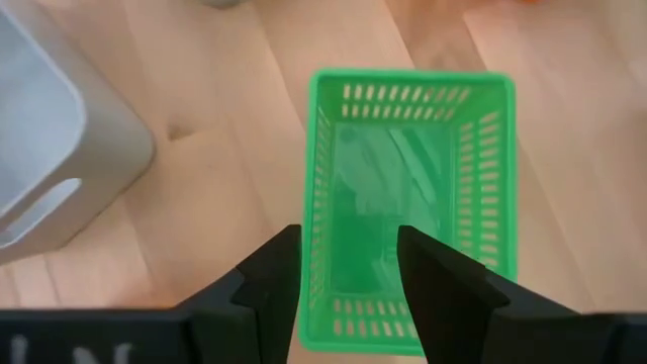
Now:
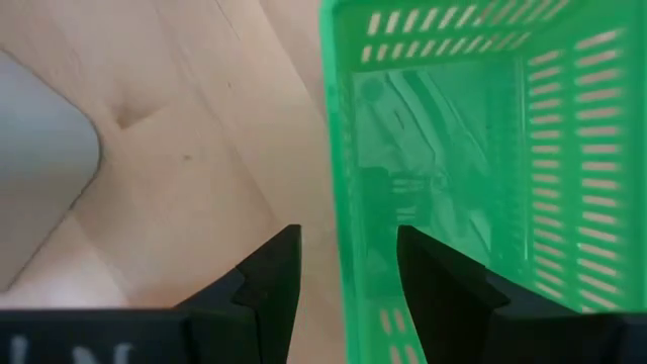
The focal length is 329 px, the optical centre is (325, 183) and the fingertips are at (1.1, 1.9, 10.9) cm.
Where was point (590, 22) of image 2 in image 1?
[485, 106]
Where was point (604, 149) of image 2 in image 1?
[491, 188]
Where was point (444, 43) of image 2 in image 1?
[397, 110]
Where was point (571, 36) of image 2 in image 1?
[477, 114]
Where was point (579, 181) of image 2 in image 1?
[480, 211]
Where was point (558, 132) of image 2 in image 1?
[471, 178]
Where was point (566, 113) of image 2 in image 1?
[474, 164]
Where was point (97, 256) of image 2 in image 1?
[134, 232]
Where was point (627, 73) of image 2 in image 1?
[501, 139]
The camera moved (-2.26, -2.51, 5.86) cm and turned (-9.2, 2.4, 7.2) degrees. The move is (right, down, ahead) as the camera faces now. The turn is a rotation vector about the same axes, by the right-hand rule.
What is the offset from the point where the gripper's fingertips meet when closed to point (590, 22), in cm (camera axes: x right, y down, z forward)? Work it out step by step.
Match in image 1: (485, 106)
Lens distortion: small
Without the rotation = (485, 106) rotated by (9.2, -2.4, -7.2) degrees = (462, 30)
Disparity in x = 462 - 590 = -128 px
Pixels from centre = 462 - 325 = 137 px
Depth = (focal length × move right - pixels from centre × move ahead) / disparity = (329 × (-2.26) - 137 × 5.86) / (-128) = (-743.54 - 802.82) / (-128) = -1546.36 / (-128) = 12.1 cm
Right of the camera ≈ 9.9 cm
Down from the camera ≈ -6.0 cm
Offset = (right, down, depth) - fingertips = (9.9, -6.0, 12.1) - (1.1, 1.9, 10.9) = (8.8, -7.9, 1.2) cm
Between the fingers? no
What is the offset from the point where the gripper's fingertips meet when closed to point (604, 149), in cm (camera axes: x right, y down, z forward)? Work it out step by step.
Match in image 1: (491, 188)
Lens distortion: small
Without the rotation = (491, 188) rotated by (9.2, -2.4, -7.2) degrees = (472, 115)
Disparity in x = 472 - 604 = -132 px
Pixels from centre = 472 - 325 = 147 px
Depth = (focal length × move right - pixels from centre × move ahead) / disparity = (329 × (-2.26) - 147 × 5.86) / (-132) = (-743.54 - 861.42) / (-132) = -1604.96 / (-132) = 12.2 cm
Right of the camera = (x - centre x) × depth / focal length = (604 - 325) × 12.2 / 329 = 10.3 cm
Down from the camera = (y - centre y) × depth / focal length = (149 - 183) × 12.2 / 329 = -1.3 cm
Offset = (right, down, depth) - fingertips = (10.3, -1.3, 12.2) - (1.1, 1.9, 10.9) = (9.2, -3.2, 1.3) cm
Between the fingers? no
